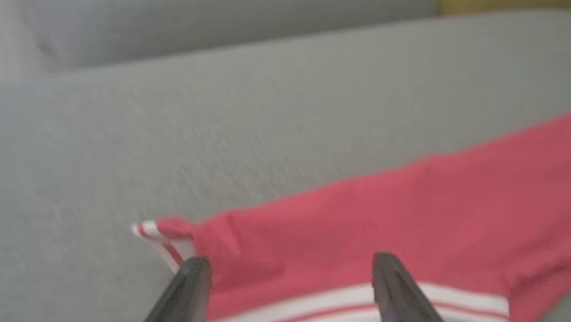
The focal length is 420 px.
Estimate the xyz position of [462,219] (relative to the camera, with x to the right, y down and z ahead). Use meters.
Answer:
(0.104, 0.034, 0.242)

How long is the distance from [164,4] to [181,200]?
0.34 meters

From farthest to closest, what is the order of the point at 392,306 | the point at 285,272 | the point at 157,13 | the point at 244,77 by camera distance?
the point at 157,13 → the point at 244,77 → the point at 285,272 → the point at 392,306

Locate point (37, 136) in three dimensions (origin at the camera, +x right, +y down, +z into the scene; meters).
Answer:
(-0.160, -0.016, 0.275)

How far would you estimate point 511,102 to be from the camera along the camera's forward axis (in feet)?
1.25

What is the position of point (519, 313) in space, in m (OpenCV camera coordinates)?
(0.132, 0.084, 0.221)

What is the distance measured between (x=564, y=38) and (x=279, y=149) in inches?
17.58

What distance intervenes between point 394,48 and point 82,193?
315mm

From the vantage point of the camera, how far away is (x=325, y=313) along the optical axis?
192mm

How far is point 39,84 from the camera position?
317mm

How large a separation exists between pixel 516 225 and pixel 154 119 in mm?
247

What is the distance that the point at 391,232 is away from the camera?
0.22 meters

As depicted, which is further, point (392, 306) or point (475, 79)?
point (475, 79)

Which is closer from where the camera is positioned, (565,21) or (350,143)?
(350,143)

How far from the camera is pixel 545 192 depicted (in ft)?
0.91

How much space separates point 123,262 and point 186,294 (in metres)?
0.14

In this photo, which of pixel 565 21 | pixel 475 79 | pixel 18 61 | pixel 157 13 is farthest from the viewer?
pixel 18 61

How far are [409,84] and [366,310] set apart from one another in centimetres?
23.7

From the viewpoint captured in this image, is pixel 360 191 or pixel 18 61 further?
pixel 18 61

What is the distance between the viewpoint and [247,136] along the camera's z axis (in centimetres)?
29.8

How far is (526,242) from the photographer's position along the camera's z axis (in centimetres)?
23.9

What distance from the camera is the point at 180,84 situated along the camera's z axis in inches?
13.20

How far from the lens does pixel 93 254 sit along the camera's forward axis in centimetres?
21.5
